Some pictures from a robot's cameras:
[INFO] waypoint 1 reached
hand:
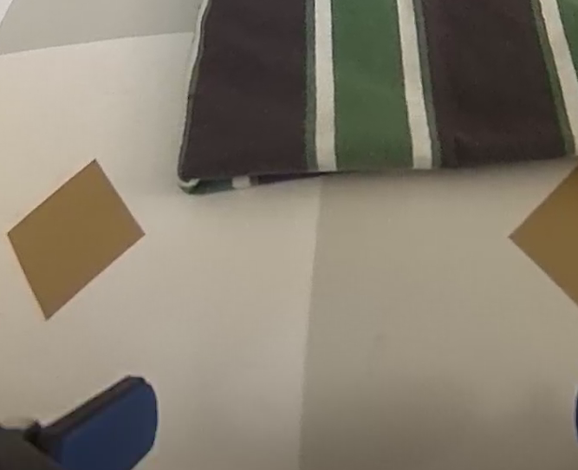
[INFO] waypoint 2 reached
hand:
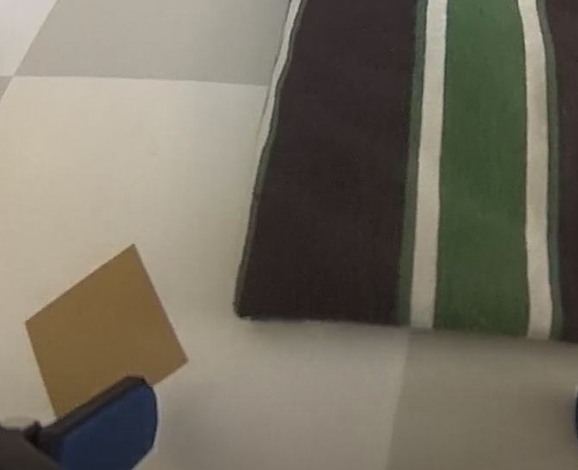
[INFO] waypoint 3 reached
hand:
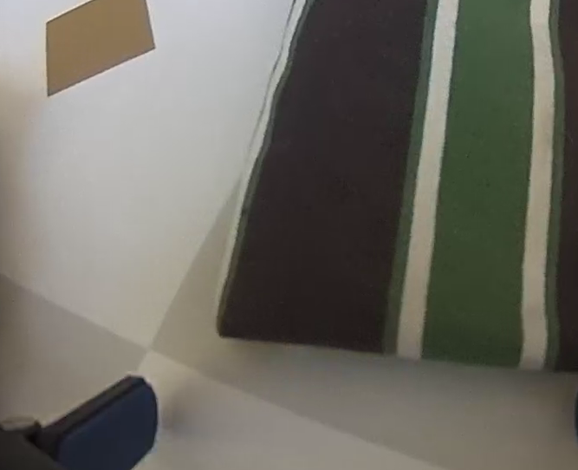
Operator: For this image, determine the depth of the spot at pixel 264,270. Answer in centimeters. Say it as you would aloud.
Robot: sixteen centimetres
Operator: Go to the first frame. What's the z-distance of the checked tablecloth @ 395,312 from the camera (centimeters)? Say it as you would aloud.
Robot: eighteen centimetres
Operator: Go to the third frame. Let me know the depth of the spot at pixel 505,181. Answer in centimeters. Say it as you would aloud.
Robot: fifteen centimetres
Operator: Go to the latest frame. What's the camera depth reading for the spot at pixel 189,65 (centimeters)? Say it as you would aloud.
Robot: twenty-two centimetres
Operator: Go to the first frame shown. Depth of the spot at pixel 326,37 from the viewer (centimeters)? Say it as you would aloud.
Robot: twenty-one centimetres
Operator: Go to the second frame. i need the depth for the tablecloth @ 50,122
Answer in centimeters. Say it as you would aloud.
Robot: twenty-three centimetres
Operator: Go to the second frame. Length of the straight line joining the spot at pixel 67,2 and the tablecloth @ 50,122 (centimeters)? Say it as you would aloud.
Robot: seven centimetres
